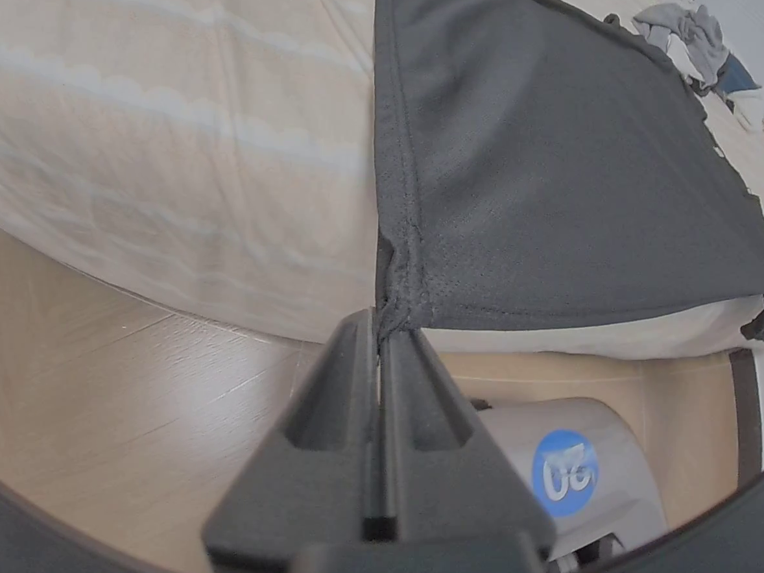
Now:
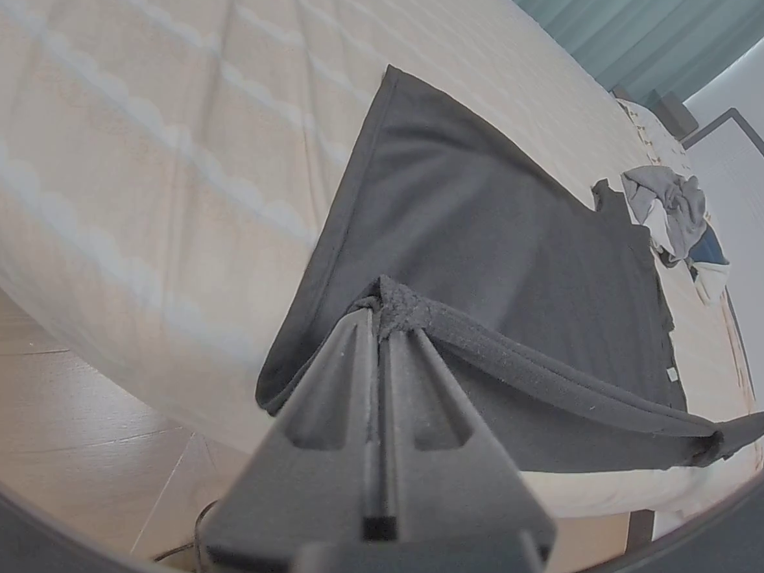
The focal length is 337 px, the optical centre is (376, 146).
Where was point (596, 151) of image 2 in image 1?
[601, 1]
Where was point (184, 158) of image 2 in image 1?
[221, 25]
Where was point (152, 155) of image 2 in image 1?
[193, 29]
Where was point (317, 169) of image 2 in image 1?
[338, 17]
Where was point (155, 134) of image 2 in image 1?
[190, 16]
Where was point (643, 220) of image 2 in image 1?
[664, 55]
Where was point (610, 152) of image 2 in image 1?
[616, 3]
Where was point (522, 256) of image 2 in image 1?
[549, 65]
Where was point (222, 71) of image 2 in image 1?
out of view
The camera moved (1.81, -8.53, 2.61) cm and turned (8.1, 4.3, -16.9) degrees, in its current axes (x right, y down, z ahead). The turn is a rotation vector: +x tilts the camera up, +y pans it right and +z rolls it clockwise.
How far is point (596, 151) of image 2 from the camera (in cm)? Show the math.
In image 1: (601, 1)
Lens distortion: too large to triangulate
Depth: about 65.7 cm
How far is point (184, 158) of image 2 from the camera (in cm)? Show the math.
In image 1: (221, 25)
Lens distortion: too large to triangulate
Depth: about 17.9 cm
